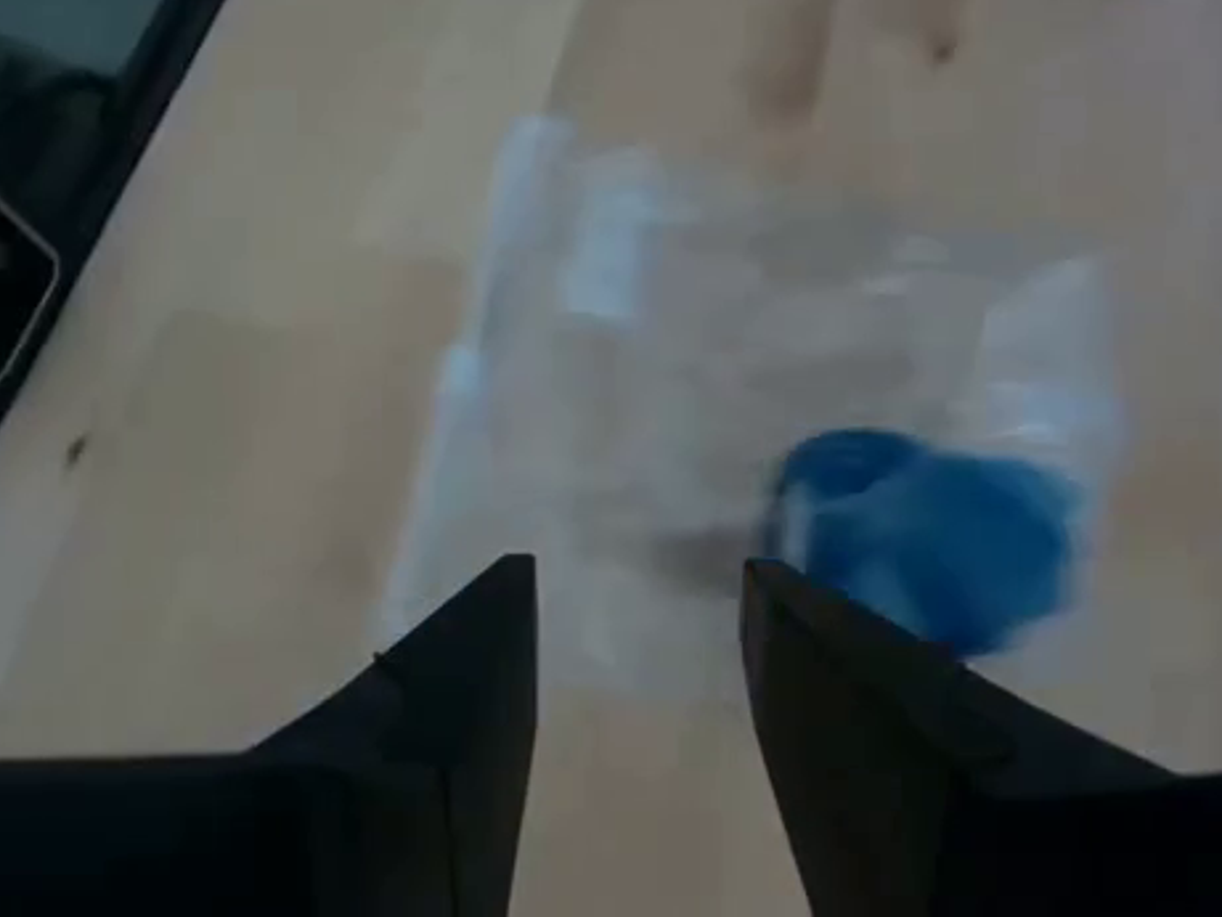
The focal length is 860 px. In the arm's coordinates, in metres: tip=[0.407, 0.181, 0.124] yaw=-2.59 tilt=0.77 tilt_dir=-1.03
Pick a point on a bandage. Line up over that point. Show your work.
Bandage: pixel (929, 536)
Going straight down, the gripper lands at: (592, 705)
Gap right in the image ≈ 0.073 m
Gap up in the image ≈ 0.030 m
Image right, in the arm's axes = (cos(yaw), sin(yaw)) = (cos(-2.59), sin(-2.59)) = (-0.852, -0.524)
Image up, in the arm's axes = (-sin(yaw), cos(yaw)) = (0.524, -0.852)
Move = gap right × image right + gap up × image up = 0.073 × (-0.852, -0.524) + 0.030 × (0.524, -0.852) = (-0.046, -0.064) m
Goal = tip + move = (0.407, 0.181) + (-0.046, -0.064) = (0.361, 0.117) m
Length of the move = √((-0.046)² + (-0.064)²) = 0.079 m
Lined up to begin with (within 0.02 m)? 0.079 ≥ 0.02, so no
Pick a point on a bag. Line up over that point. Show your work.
Bag: pixel (709, 335)
Going straight down, the gripper lands at: (592, 705)
Gap right in the image ≈ 0.036 m
Gap up in the image ≈ 0.104 m
Image right, in the arm's axes = (cos(yaw), sin(yaw)) = (cos(-2.59), sin(-2.59)) = (-0.852, -0.524)
Image up, in the arm's axes = (-sin(yaw), cos(yaw)) = (0.524, -0.852)
Move = gap right × image right + gap up × image up = 0.036 × (-0.852, -0.524) + 0.104 × (0.524, -0.852) = (0.024, -0.107) m
Goal = tip + move = (0.407, 0.181) + (0.024, -0.107) = (0.431, 0.074) m
Length of the move = √(0.024² + (-0.107)²) = 0.110 m
Lined up to begin with (within 0.02 m)? 0.110 ≥ 0.02, so no
